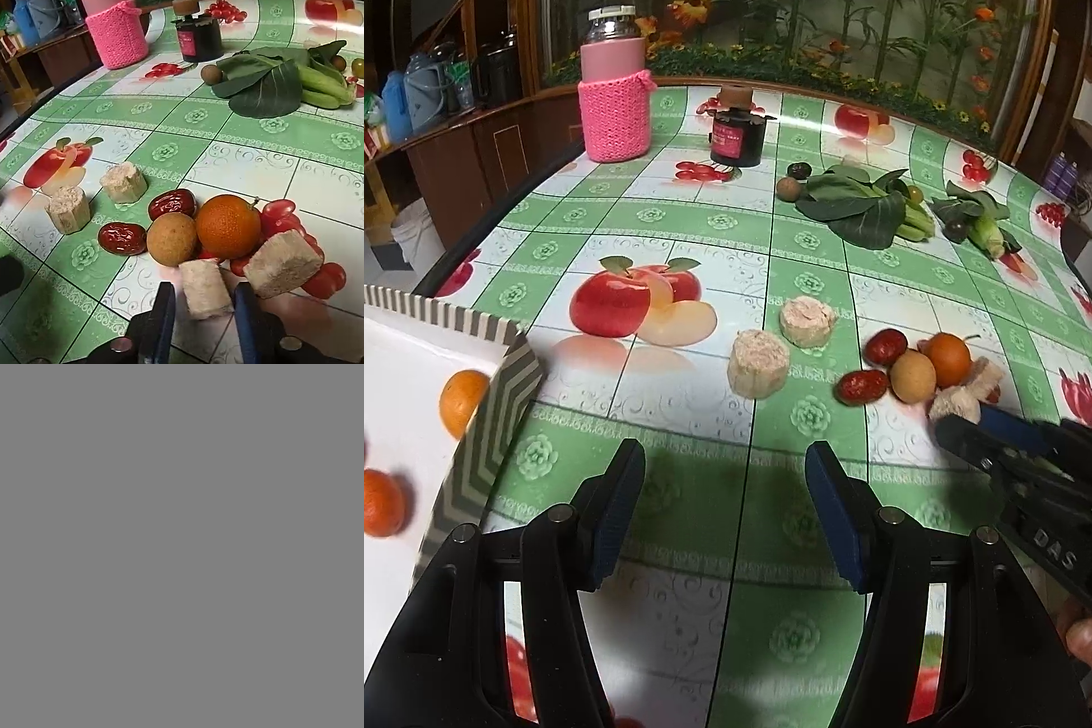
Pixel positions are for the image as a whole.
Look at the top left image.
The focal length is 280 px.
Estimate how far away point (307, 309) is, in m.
0.118
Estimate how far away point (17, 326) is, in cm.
13.7
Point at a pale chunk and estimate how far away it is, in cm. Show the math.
Location: (205, 294)
Edge pixels: (197, 259), (212, 316)
Apparent size = √((212 − 197)² + (316 − 259)²) = 59 px
Real size ≈ 2.6 cm
Distance = focal length × real size / apparent size = 280 × 2.6 / 59 = 12.3 cm
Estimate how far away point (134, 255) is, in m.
0.155
